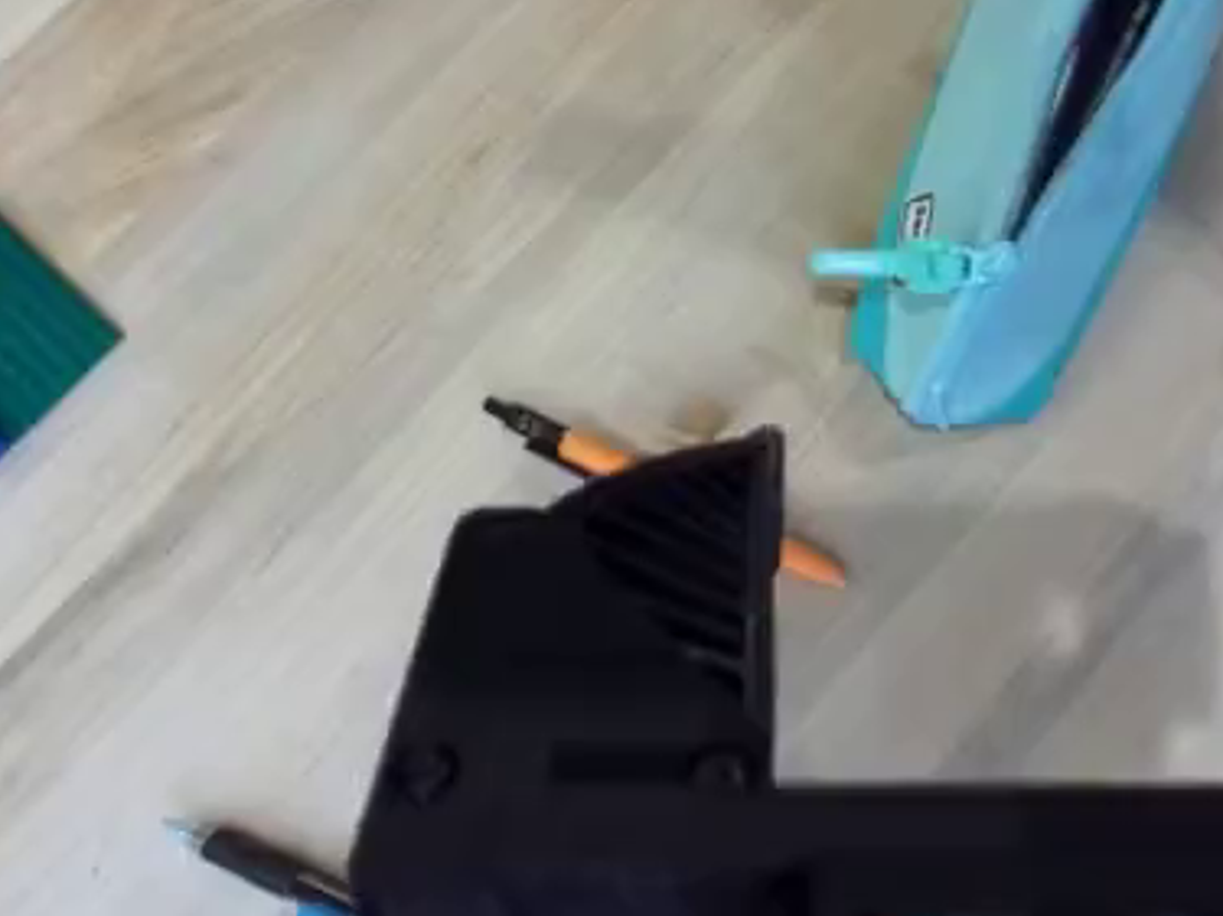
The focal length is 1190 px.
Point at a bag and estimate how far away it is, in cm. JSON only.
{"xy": [1094, 21], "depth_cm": 37.9}
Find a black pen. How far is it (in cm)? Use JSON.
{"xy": [229, 849], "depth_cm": 40.9}
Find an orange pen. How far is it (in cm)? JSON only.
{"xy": [565, 451], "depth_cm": 43.2}
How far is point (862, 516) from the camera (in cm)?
43.3
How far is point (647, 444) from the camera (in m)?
0.439
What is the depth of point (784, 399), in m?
0.442
